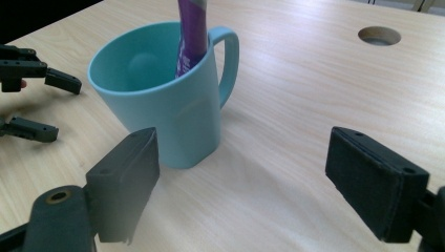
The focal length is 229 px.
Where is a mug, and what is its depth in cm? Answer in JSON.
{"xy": [162, 105], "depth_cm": 13.7}
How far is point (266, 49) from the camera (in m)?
0.315
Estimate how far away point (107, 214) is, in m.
0.066
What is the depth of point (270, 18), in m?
0.368
